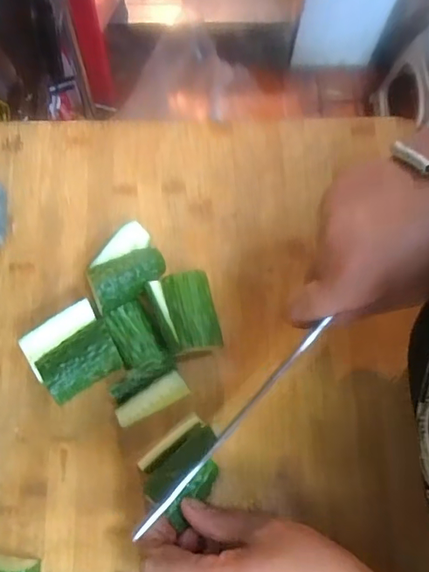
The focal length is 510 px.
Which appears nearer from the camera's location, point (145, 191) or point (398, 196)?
point (398, 196)

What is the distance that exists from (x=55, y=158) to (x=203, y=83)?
2.990 ft

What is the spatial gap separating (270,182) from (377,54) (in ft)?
4.026

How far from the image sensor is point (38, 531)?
0.339 meters

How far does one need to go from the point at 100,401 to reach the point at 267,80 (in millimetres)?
1247

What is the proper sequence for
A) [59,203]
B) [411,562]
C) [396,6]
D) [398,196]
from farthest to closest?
[396,6], [59,203], [411,562], [398,196]

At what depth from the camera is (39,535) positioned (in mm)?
338

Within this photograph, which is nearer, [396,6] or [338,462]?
[338,462]

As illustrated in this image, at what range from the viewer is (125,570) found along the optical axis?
1.093 feet

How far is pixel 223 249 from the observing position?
0.411 metres

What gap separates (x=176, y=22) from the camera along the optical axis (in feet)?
4.807

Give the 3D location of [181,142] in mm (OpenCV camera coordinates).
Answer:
(-29, -122, 444)

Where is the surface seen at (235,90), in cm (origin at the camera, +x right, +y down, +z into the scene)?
(4.9, -48.3, 131.1)

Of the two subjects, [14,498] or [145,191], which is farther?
[145,191]

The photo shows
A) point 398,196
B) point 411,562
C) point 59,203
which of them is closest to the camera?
point 398,196

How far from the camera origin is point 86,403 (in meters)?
0.363

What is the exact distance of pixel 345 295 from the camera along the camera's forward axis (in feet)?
0.939

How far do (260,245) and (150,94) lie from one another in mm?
984

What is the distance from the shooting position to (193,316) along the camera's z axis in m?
0.358

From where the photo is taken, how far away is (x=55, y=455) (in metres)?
0.351

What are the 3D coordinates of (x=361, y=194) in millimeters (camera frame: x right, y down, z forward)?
(79, -49, 286)

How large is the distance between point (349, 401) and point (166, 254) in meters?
0.180

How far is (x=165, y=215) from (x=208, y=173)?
50mm
